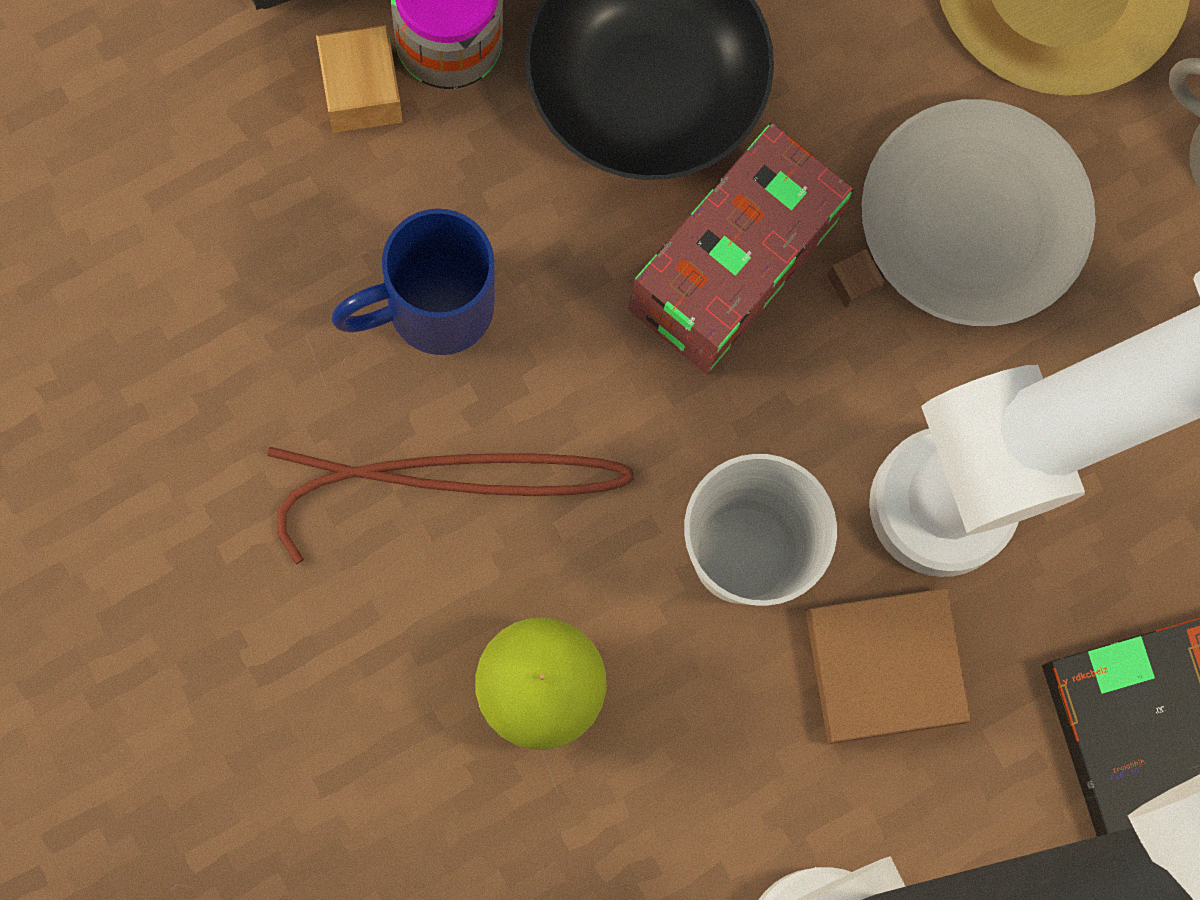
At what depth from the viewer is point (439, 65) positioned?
151.0cm

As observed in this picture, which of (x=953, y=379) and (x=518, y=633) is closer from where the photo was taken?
(x=518, y=633)

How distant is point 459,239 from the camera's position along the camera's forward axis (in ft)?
4.879

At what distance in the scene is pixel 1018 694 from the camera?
1502 mm

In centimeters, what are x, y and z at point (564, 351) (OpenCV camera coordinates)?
(-2.2, -6.2, 153.0)

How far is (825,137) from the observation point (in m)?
1.564

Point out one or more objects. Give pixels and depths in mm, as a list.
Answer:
- cup (760, 530): 1510 mm
- block (359, 78): 1511 mm

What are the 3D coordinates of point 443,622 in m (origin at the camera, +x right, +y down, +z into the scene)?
(-0.097, 0.107, 1.495)

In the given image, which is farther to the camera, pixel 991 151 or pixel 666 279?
pixel 991 151

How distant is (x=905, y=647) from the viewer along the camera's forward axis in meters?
1.482

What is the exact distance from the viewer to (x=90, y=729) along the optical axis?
4.833ft

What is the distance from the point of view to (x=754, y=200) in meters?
1.473

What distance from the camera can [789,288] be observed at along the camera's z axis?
1.544 m

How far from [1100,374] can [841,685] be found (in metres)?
0.308

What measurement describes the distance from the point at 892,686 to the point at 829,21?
43.7cm

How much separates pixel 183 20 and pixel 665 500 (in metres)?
0.439

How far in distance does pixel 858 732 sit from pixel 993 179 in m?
0.370
